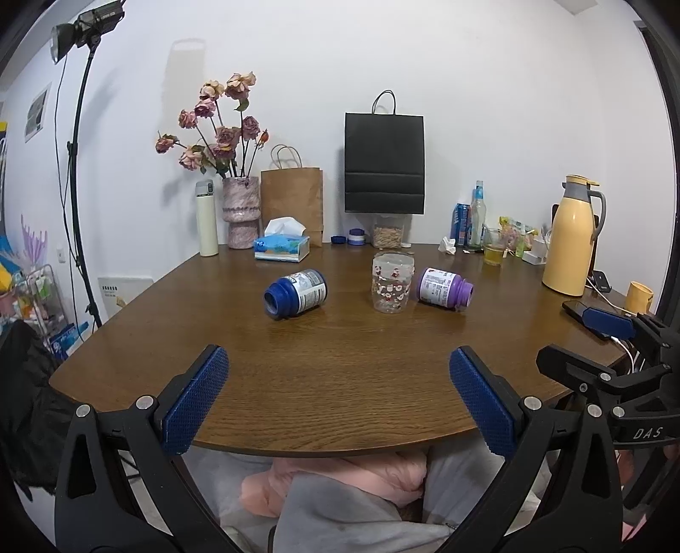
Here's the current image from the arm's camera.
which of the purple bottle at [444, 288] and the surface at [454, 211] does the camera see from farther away I think the surface at [454, 211].
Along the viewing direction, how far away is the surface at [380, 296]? It's roughly 42.9 centimeters from the lens.
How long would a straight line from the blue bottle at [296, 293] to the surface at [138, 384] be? That's roughly 26.7 centimeters.
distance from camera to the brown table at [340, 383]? 27.7 centimeters or so.
